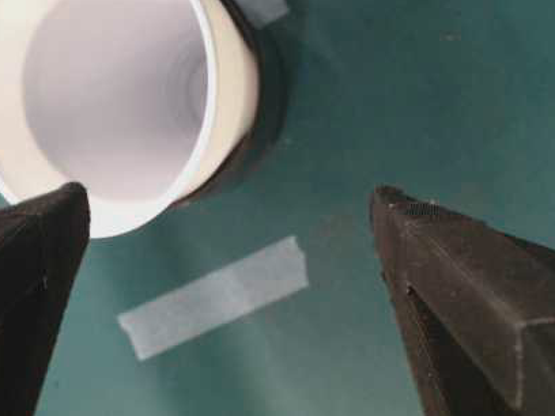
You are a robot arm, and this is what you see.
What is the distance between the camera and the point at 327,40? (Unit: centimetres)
That's 29.6 cm.
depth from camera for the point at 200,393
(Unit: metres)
Somewhere near 0.312 m.
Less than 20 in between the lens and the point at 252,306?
Yes
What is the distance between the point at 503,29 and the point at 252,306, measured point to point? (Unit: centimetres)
About 12.4 cm.
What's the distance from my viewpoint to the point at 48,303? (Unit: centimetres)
The camera is 14.0 cm from the point at 48,303.
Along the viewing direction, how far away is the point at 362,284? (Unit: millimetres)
299 mm from the camera.
